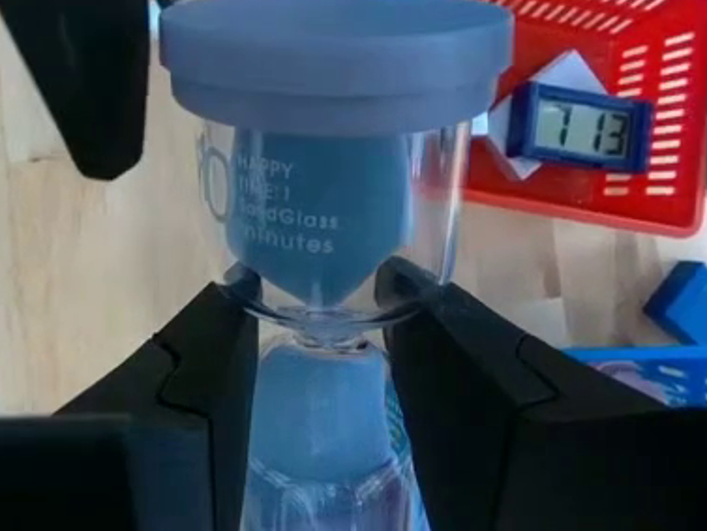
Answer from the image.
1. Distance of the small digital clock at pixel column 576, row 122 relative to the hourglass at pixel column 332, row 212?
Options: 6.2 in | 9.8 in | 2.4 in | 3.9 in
9.8 in
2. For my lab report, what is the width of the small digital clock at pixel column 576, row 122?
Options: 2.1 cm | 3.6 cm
3.6 cm
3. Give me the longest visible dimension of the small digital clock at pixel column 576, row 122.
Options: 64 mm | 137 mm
64 mm
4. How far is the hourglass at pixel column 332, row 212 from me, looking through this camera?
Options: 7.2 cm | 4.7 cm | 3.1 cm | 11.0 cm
7.2 cm
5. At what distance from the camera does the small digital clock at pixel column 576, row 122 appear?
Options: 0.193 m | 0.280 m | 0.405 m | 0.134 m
0.280 m
